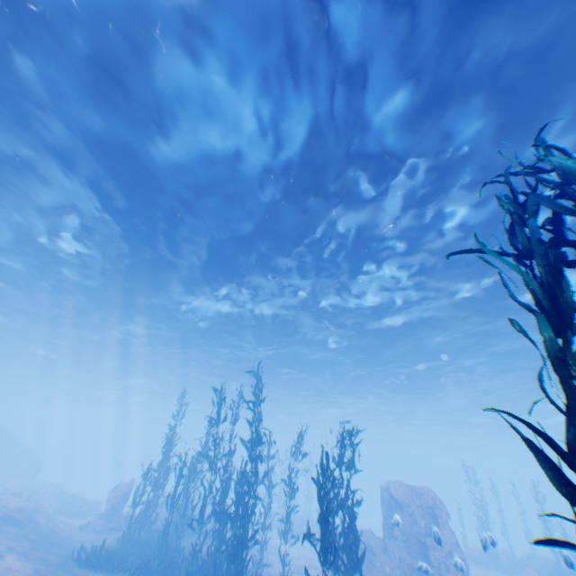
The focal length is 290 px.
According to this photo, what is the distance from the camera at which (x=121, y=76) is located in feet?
27.3

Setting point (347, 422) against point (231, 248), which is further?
point (347, 422)

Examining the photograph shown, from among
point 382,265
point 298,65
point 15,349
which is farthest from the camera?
point 15,349

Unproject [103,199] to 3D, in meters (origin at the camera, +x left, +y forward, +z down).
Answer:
(7.86, 12.24, -3.77)

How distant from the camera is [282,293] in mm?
16812

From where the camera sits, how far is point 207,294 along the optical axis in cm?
1773

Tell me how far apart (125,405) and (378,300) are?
53.4m

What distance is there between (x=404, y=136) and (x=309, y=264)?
6972mm

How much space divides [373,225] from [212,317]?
12.9 meters

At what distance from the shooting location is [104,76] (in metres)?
8.36

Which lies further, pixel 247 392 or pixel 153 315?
pixel 247 392

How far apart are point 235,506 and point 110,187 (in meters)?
13.3

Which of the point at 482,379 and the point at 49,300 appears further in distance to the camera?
the point at 482,379

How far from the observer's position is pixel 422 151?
9227 millimetres

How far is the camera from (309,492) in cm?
3444

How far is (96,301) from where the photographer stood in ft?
65.7

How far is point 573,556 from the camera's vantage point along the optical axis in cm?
2108

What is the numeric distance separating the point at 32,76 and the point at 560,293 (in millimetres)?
13390

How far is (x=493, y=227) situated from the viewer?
1138cm

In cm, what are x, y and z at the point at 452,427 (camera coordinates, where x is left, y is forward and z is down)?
(-2279, 3997, 1930)

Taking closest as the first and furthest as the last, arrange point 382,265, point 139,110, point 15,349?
1. point 139,110
2. point 382,265
3. point 15,349

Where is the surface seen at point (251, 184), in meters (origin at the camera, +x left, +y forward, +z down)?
(1.38, 10.90, -3.90)

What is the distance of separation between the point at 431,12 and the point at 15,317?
32058 mm
